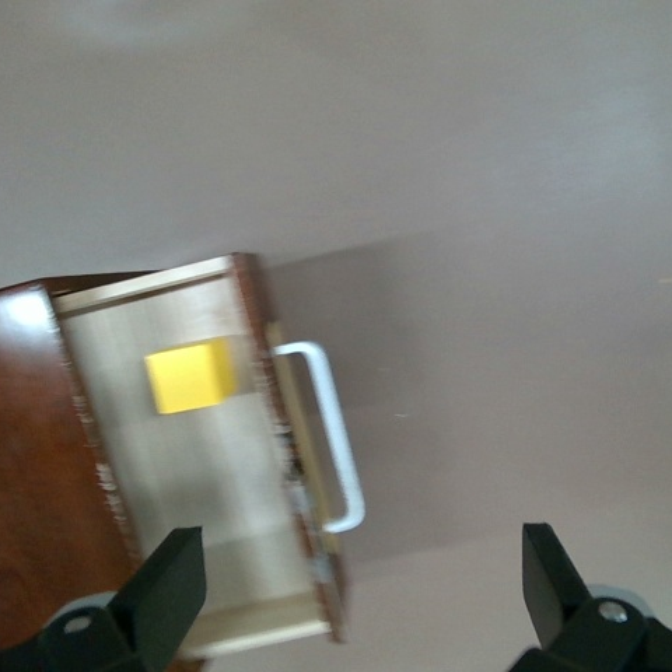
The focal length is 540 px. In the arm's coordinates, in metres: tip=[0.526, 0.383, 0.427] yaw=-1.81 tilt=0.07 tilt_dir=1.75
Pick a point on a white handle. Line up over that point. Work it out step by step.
White handle: pixel (319, 370)
Spot straight below the gripper: (411, 336)
Gap right in the image ≈ -0.074 m
Gap up in the image ≈ -0.011 m
Image right, in the arm's axes = (cos(yaw), sin(yaw)) = (cos(-1.81), sin(-1.81)) = (-0.237, -0.972)
Image up, in the arm's axes = (-sin(yaw), cos(yaw)) = (0.972, -0.237)
Move = gap right * image right + gap up * image up = -0.074 * (-0.237, -0.972) + (-0.011) * (0.972, -0.237) = (0.007, 0.075) m
Goal = tip + move = (0.526, 0.383) + (0.007, 0.075) = (0.533, 0.458) m
Length of the move = sqrt(0.007^2 + 0.075^2) = 0.075 m
Lined up before the move (within 0.02 m)? 0.075 >= 0.02, so no
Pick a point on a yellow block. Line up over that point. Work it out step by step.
Yellow block: pixel (192, 377)
Spot straight below the gripper: (411, 336)
Gap right in the image ≈ -0.168 m
Gap up in the image ≈ -0.008 m
Image right, in the arm's axes = (cos(yaw), sin(yaw)) = (cos(-1.81), sin(-1.81)) = (-0.237, -0.972)
Image up, in the arm's axes = (-sin(yaw), cos(yaw)) = (0.972, -0.237)
Move = gap right * image right + gap up * image up = -0.168 * (-0.237, -0.972) + (-0.008) * (0.972, -0.237) = (0.032, 0.165) m
Goal = tip + move = (0.526, 0.383) + (0.032, 0.165) = (0.558, 0.548) m
Length of the move = sqrt(0.032^2 + 0.165^2) = 0.168 m
Lined up before the move (within 0.02 m)? 0.168 >= 0.02, so no
